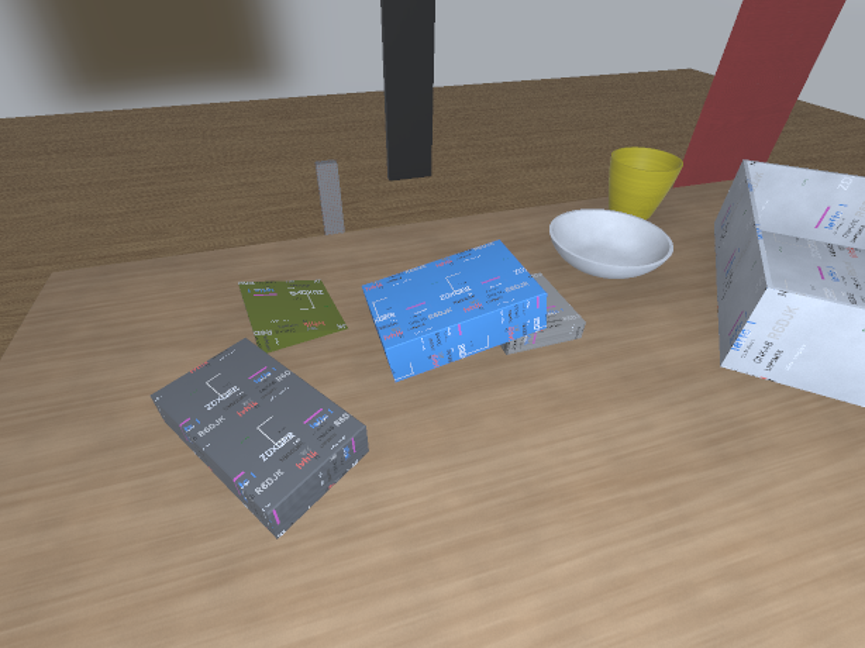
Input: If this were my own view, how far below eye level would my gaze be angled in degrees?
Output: about 41°
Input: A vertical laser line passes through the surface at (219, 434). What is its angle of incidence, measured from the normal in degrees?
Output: about 0°
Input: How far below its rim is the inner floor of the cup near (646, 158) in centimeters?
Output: about 5.7 cm
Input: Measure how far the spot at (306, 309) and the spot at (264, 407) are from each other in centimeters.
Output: about 11.8 cm
